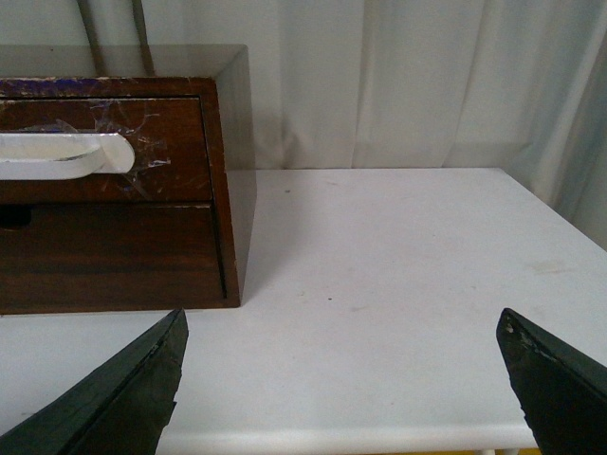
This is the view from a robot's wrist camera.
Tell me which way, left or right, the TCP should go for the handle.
left
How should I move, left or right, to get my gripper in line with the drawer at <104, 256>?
left
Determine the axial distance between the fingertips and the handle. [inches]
7.4
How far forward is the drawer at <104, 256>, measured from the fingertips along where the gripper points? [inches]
7.5
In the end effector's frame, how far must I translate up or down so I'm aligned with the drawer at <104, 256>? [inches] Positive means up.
-4.3
